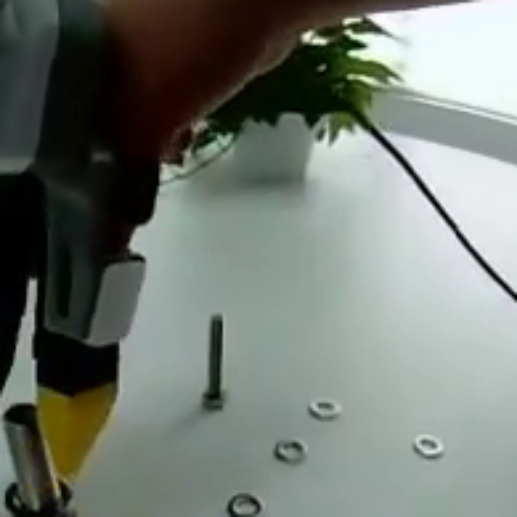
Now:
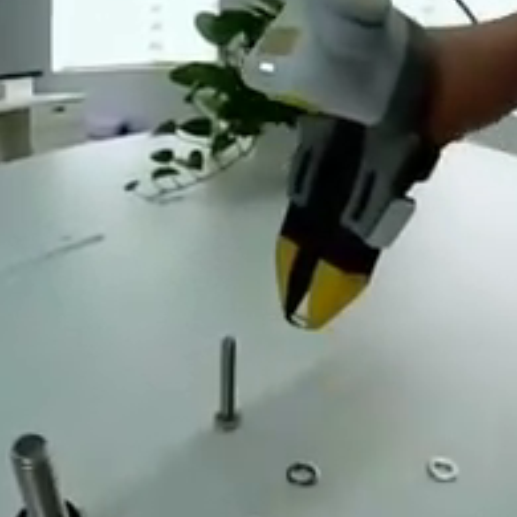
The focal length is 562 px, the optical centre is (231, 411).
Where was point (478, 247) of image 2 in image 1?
[455, 242]
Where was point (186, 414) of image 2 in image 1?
[175, 392]
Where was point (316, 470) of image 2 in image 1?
[304, 447]
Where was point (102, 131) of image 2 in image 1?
hidden
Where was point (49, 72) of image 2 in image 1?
hidden
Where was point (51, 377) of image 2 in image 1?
hidden
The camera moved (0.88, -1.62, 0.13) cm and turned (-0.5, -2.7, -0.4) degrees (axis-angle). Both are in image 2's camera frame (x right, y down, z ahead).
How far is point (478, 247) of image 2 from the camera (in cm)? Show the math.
Same point in image 1: (455, 242)
Lens distortion: too large to triangulate
Estimated depth ≈ 70.0 cm
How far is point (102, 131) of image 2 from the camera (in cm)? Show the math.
Same point in image 1: hidden, so can't triangulate
Estimated depth ≈ 326.9 cm
